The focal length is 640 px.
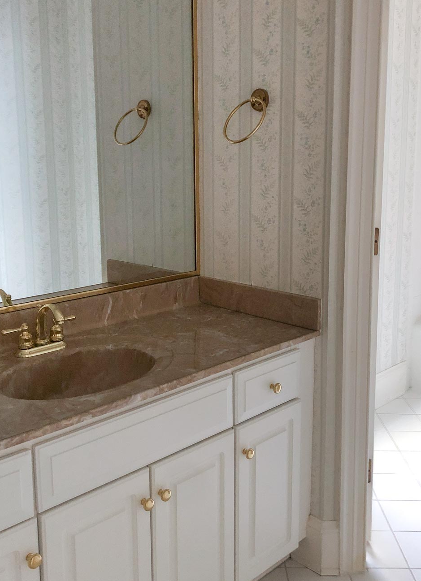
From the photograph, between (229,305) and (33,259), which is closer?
(33,259)

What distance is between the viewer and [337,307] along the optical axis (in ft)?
6.37

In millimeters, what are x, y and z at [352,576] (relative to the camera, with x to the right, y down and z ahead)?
(457, 921, 2092)

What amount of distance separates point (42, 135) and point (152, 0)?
61cm

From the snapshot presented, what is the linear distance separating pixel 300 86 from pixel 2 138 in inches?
34.6

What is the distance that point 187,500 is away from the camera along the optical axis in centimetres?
165

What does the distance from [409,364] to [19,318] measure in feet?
8.09

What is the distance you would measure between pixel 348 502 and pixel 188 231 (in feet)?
3.43

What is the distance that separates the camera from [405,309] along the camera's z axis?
3513mm

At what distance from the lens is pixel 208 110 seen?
2192 millimetres

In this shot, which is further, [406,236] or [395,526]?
[406,236]

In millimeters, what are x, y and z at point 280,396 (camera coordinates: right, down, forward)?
(206, 313, 1895)

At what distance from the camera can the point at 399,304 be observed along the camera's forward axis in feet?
11.3

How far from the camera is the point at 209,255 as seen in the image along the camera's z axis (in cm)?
230

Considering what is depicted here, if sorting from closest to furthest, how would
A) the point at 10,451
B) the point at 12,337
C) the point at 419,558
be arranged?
the point at 10,451
the point at 12,337
the point at 419,558

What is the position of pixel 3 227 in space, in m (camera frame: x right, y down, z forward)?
(-0.57, -0.17, 1.79)

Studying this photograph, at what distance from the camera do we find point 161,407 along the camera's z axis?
1.54 metres

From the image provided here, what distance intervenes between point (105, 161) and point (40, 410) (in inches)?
36.7

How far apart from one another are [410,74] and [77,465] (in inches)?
105

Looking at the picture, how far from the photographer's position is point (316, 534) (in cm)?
210

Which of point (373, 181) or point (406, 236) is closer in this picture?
point (373, 181)

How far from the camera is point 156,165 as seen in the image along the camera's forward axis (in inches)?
85.3

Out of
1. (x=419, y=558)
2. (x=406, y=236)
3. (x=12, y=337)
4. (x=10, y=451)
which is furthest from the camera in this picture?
(x=406, y=236)
